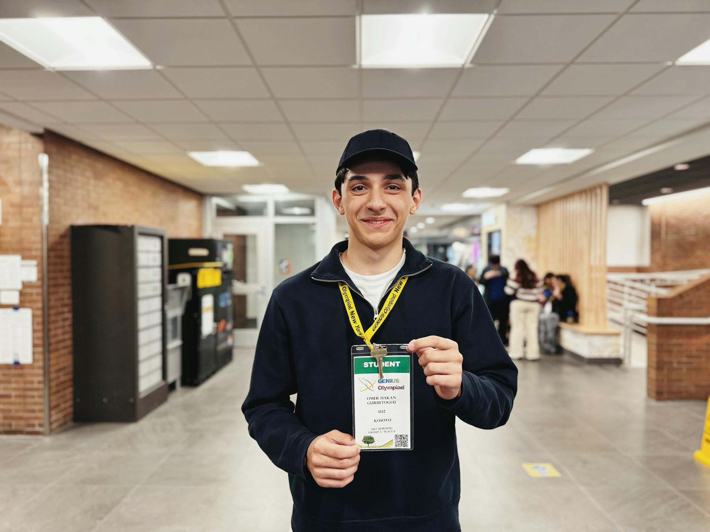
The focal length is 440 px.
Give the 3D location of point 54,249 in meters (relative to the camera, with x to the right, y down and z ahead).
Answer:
(-2.89, -0.15, 4.25)

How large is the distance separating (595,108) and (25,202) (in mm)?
5130

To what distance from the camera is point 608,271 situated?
11.6 m

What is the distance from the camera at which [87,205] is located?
4812mm

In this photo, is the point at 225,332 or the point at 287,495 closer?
the point at 287,495

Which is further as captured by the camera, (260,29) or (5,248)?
(5,248)

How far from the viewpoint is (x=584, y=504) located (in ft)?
9.58

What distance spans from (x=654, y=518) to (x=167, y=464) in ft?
11.3

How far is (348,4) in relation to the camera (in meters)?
2.21

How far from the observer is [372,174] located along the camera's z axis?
3.89ft

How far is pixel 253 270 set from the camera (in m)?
8.59

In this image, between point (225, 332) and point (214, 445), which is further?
point (225, 332)

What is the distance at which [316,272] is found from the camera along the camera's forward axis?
1.24 meters

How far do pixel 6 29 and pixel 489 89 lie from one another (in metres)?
3.07

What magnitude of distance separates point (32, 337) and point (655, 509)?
5.18 meters

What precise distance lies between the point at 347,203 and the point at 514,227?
9377 millimetres

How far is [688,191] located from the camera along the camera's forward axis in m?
8.82

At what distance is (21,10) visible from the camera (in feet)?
7.36

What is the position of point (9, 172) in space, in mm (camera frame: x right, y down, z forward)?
(-3188, -862, 4070)

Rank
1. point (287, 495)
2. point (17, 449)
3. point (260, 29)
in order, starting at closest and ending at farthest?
point (260, 29) → point (287, 495) → point (17, 449)

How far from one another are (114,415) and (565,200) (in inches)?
316

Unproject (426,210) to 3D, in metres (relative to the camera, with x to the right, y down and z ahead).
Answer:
(2.02, -1.56, 12.45)

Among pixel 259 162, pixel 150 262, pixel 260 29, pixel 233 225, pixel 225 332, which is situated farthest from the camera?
pixel 233 225
